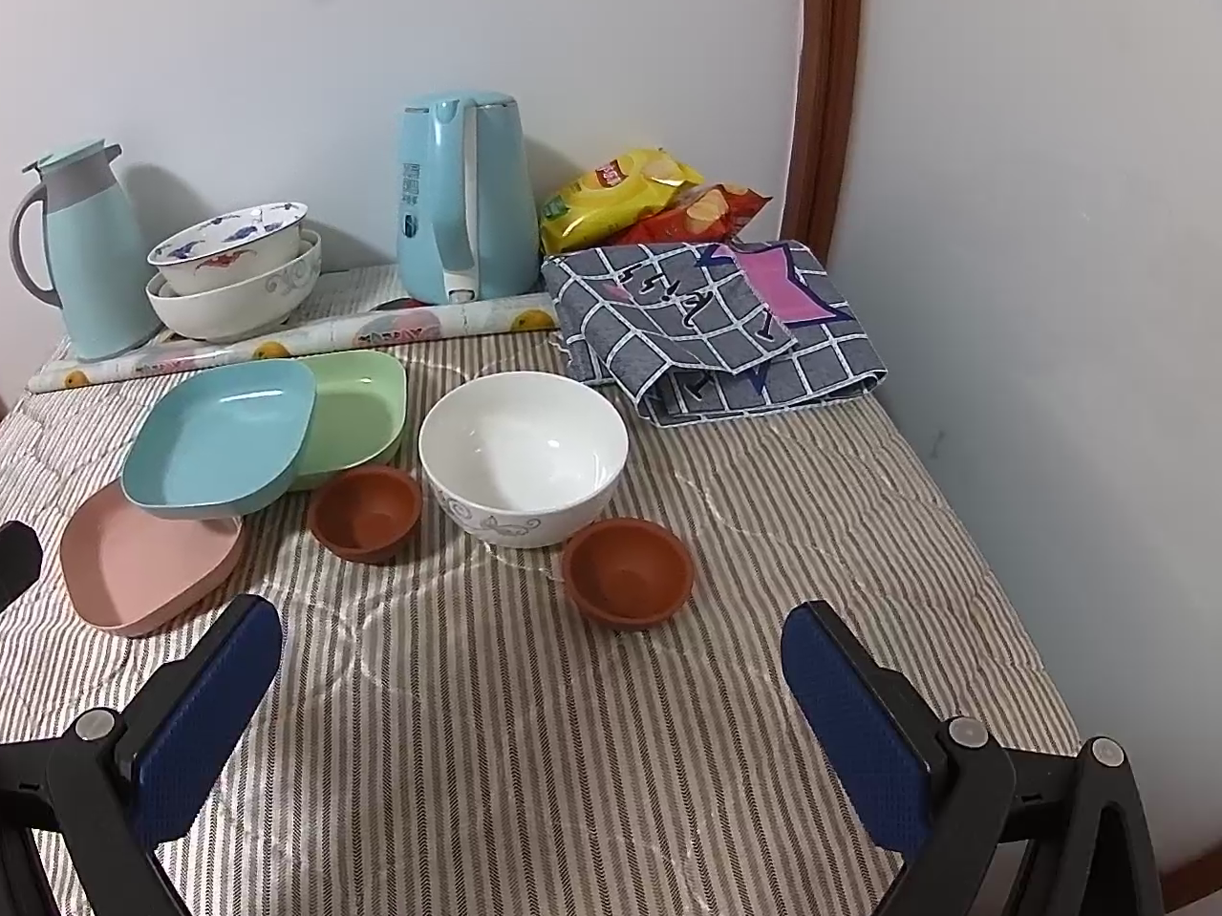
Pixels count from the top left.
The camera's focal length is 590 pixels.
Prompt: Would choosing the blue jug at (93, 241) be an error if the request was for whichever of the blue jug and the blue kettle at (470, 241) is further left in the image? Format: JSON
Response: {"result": "no"}

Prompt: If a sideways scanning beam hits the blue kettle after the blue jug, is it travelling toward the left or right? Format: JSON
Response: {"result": "right"}

